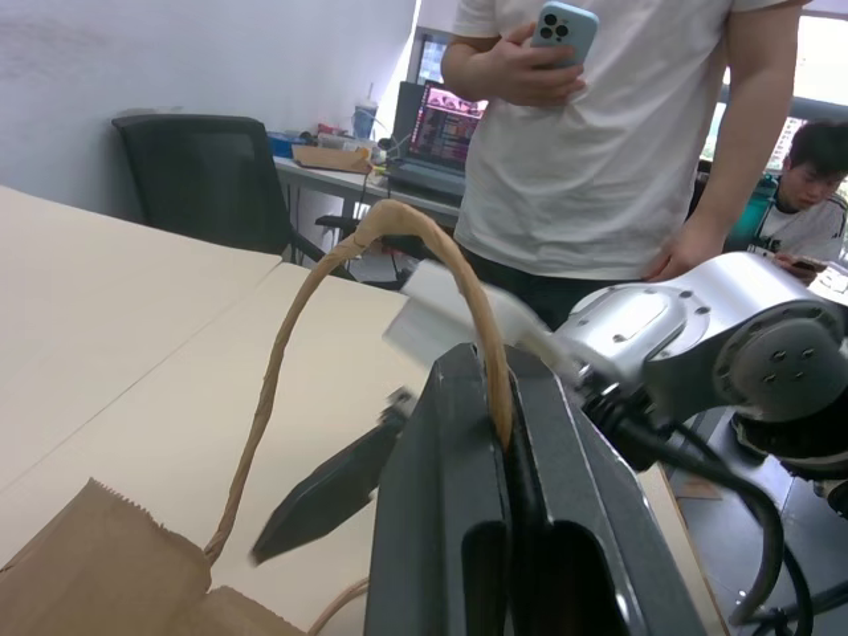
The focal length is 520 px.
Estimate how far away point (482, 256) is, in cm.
93.4
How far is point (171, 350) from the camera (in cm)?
49.4
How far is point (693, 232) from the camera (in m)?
0.779
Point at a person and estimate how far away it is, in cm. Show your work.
Pixel: (583, 145)
Edge pixels: (467, 164), (765, 164)
Span in pixels = 765 - 467 = 298 px
Actual span ≈ 45.8 cm
Depth = focal length · actual span / span in pixels = 520 · 45.8 / 298 = 79.9 cm
